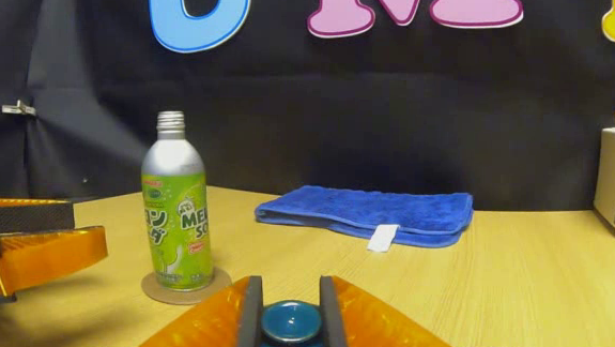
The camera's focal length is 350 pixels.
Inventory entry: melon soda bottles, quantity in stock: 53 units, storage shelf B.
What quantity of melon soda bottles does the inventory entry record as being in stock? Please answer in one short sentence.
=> The inventory entry records 53 units in stock.
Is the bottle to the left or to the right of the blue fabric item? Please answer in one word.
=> Left
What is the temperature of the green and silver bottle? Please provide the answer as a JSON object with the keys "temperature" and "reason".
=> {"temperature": null, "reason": "The temperature of the bottle cannot be determined from the photo."}
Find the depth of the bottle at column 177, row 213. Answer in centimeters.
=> 31.3 centimeters
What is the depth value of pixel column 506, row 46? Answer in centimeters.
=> 48.2 centimeters
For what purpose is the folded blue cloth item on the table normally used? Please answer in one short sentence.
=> It is normally used for drying or wiping things.
